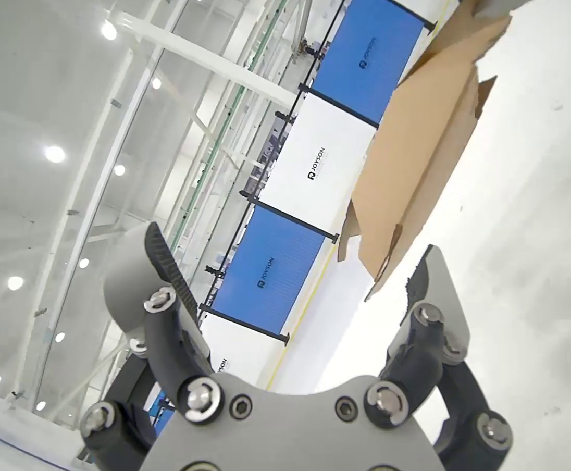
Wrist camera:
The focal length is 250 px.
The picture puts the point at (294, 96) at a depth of 9.8 ft.
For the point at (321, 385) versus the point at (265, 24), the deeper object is the point at (265, 24).
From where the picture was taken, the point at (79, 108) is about 10.2 ft away.
